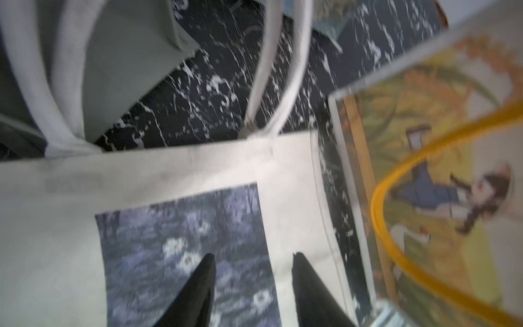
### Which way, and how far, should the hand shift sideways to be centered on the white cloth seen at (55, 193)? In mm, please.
left 171 mm

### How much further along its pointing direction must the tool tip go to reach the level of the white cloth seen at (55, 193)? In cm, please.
6.5 cm

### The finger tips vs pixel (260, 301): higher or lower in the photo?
higher

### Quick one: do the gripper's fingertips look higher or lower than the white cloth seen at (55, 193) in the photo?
lower

